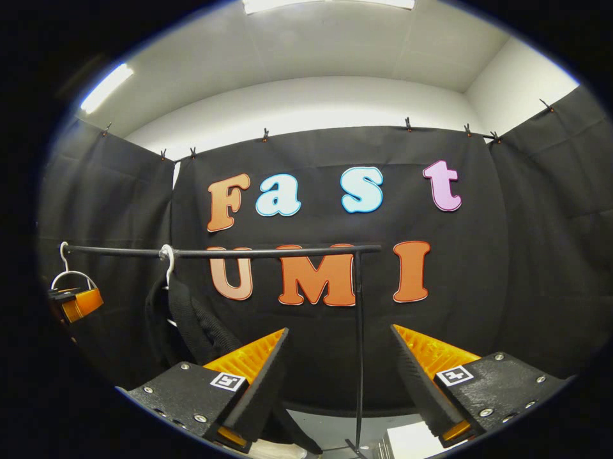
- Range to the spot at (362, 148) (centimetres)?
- About 97.8 cm
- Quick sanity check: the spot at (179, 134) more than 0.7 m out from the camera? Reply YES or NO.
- YES
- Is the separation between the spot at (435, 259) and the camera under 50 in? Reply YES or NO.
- YES
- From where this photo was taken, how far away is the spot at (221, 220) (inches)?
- About 44.4 in
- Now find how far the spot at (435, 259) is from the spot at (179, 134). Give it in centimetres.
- About 238.2 cm
